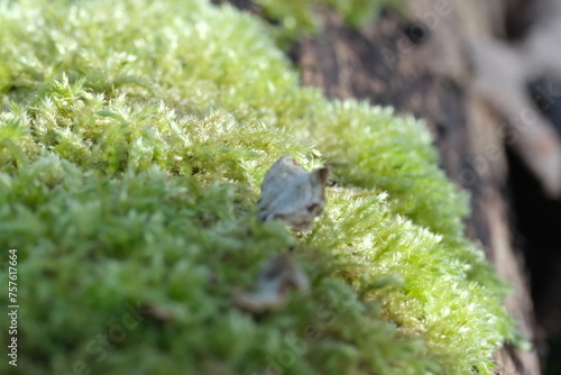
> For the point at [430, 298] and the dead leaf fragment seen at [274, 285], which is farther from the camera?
the point at [430, 298]
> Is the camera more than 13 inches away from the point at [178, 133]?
no
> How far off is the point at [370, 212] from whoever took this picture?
approximately 9.0 inches
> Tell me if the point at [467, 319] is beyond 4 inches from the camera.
yes
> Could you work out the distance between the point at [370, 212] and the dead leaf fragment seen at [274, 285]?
approximately 2.2 inches
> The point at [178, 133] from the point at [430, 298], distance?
approximately 3.2 inches
